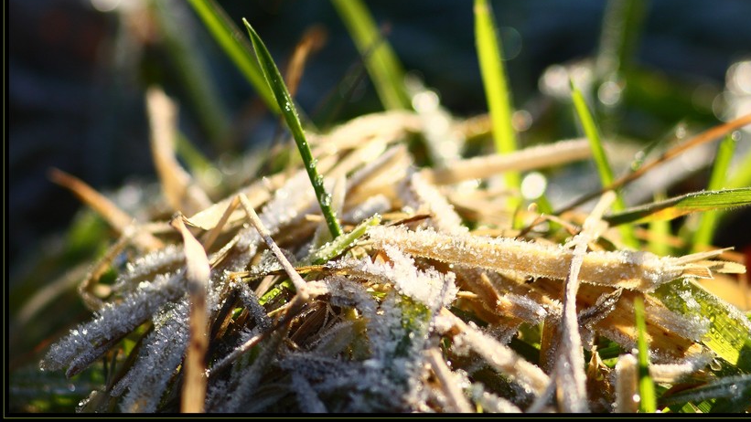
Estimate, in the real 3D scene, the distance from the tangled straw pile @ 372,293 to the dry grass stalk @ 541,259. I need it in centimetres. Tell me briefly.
Best guess: 3 centimetres.
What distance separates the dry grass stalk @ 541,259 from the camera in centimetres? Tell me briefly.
It's about 17 centimetres away.
